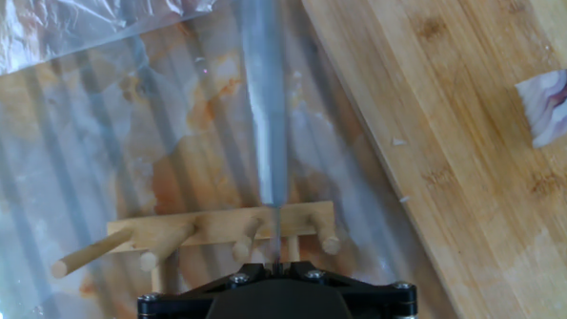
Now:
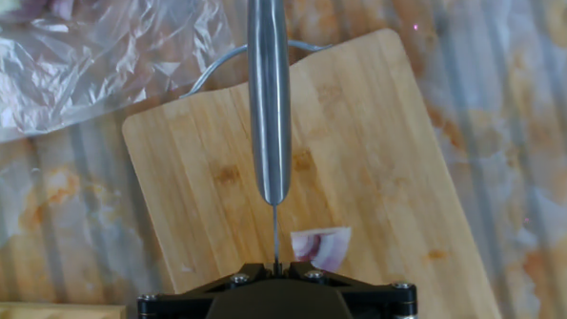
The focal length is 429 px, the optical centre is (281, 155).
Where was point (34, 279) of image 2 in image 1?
[214, 184]
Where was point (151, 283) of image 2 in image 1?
[349, 170]
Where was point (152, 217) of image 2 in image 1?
[351, 88]
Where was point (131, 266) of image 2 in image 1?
[323, 155]
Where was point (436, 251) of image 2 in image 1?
out of view
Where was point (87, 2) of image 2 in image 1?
out of view
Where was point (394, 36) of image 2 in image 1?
out of view
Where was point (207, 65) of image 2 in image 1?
out of view
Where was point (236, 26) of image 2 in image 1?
out of view
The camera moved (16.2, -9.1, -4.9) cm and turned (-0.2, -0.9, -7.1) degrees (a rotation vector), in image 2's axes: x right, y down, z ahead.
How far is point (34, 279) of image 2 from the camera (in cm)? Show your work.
Match in image 1: (214, 184)
Lens distortion: small
With the camera's turn undone = (214, 184) rotated by (0.2, 0.9, 7.1) degrees = (218, 174)
Parallax in x = 218 - 34 = 184 px
Pixels from centre = 218 - 281 = -63 px
Depth = (focal length * move right - pixels from centre * move ahead) / parallax = (429 * 16.2 - (-63) * (-4.9)) / 184 = (6949.8 - 308.7) / 184 = 6641.1 / 184 = 36.1 cm
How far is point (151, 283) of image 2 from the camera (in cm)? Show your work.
Match in image 1: (349, 170)
Lens distortion: small
With the camera's turn undone = (349, 170) rotated by (0.2, 0.9, 7.1) degrees = (354, 177)
Parallax in x = 354 - 151 = 203 px
Pixels from centre = 354 - 281 = 73 px
Depth = (focal length * move right - pixels from centre * move ahead) / parallax = (429 * 16.2 - 73 * (-4.9)) / 203 = (6949.8 - (-357.7)) / 203 = 7307.5 / 203 = 36.0 cm
